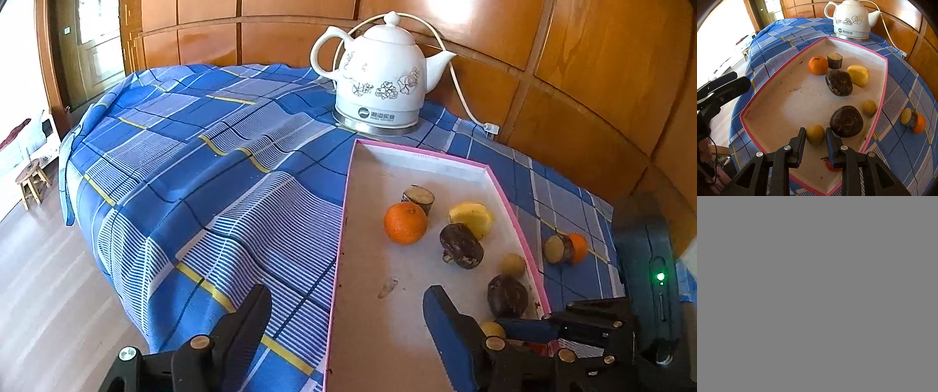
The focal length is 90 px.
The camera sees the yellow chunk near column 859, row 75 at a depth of 0.151 metres.
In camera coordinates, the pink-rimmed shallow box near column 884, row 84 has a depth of 0.132 metres.
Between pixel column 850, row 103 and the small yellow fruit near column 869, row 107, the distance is 0.034 metres.
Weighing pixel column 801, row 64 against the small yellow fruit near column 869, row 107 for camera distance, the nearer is the small yellow fruit near column 869, row 107.
